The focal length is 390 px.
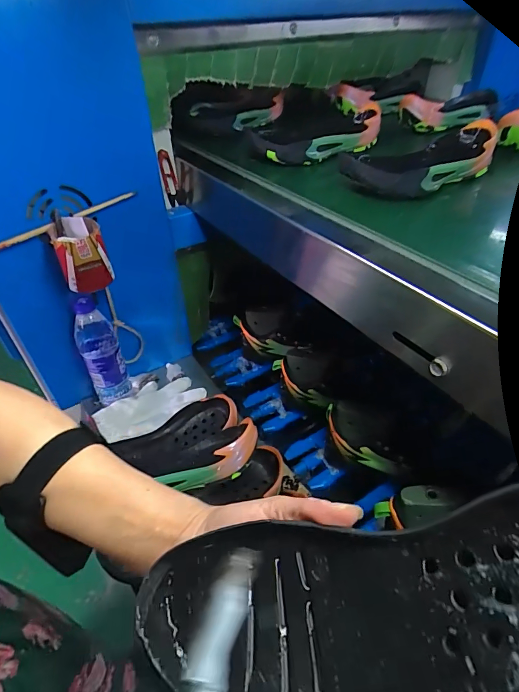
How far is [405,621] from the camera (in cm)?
18.0

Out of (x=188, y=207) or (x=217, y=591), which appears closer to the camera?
(x=217, y=591)

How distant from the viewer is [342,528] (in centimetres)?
21.0

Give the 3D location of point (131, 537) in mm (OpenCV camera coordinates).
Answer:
(-85, 127, 257)

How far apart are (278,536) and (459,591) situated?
92mm

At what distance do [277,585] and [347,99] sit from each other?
2.919ft

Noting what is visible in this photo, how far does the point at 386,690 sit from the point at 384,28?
3.053 feet

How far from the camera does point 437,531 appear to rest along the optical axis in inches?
7.42

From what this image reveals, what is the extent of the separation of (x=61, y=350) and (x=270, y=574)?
0.57m

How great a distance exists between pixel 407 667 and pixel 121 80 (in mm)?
649

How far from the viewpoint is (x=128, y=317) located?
2.362ft

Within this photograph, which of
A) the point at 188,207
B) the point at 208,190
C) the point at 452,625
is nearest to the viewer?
the point at 452,625

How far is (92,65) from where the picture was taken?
49.5 centimetres

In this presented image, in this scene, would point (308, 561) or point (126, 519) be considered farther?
point (126, 519)

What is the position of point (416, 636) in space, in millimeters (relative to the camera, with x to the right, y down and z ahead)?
(70, 131, 175)

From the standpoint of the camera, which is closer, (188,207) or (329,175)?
(329,175)

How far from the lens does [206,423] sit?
0.61 meters

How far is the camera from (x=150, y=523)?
25.8 centimetres

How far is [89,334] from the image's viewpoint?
25.33 inches

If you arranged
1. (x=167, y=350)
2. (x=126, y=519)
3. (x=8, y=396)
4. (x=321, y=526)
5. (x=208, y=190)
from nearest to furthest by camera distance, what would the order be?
(x=321, y=526) → (x=126, y=519) → (x=8, y=396) → (x=208, y=190) → (x=167, y=350)

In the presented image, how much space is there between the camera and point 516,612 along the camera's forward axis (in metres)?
0.16

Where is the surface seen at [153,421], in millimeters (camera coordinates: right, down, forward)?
(-189, 135, 691)

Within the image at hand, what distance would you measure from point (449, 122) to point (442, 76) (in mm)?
313
